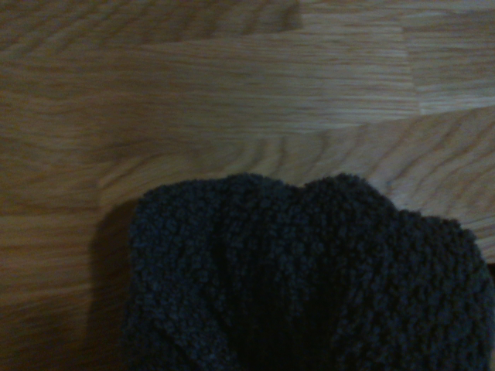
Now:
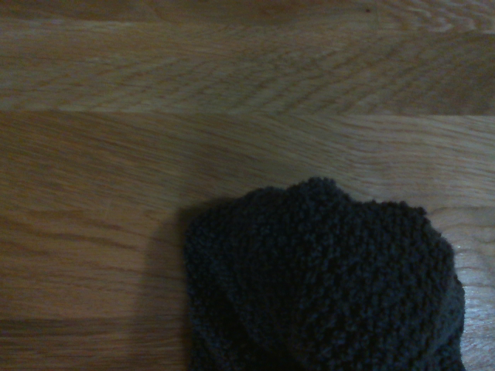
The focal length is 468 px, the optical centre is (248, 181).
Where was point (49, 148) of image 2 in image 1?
out of view
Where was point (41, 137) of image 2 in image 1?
out of view
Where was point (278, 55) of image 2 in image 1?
out of view
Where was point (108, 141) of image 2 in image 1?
out of view
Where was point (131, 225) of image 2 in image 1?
out of view
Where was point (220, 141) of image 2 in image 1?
out of view
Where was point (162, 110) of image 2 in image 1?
out of view
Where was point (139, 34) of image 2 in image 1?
out of view
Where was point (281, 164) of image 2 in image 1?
out of view
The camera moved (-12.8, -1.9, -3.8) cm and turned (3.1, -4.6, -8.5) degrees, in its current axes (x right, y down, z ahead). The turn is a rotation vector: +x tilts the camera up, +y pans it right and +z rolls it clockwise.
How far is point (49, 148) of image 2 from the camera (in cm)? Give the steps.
Same point in image 1: out of view, so can't triangulate
Estimated depth ≈ 21.9 cm
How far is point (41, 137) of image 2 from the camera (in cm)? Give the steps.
Same point in image 1: out of view, so can't triangulate
Estimated depth ≈ 21.9 cm
